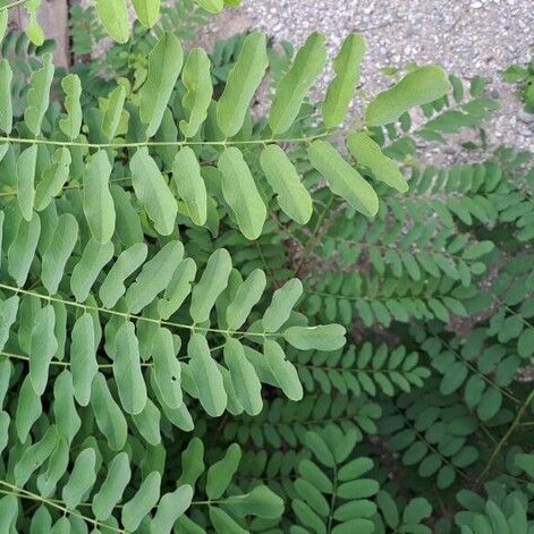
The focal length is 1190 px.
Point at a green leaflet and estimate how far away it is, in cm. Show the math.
Pixel: (242, 84)
Endpoints: (223, 134), (261, 33)
Span in the image = sqrt((261 - 223)^2 + (134 - 33)^2) = 108 px
Real span: about 4.3 cm
Distance = focal length * real span / span in the image = 1190 * 4.3 / 108 = 47.4 cm
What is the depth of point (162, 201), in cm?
48.0
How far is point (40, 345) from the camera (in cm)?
51.1
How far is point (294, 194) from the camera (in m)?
0.466
